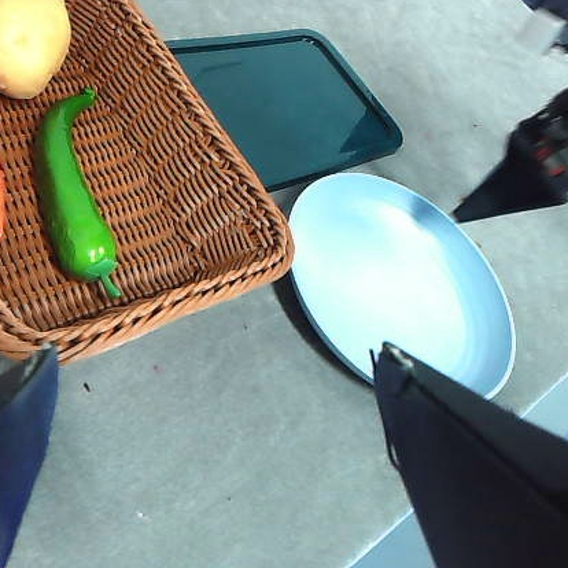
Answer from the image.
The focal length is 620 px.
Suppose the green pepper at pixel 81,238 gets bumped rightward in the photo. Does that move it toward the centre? yes
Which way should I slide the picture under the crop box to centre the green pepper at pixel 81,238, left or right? right
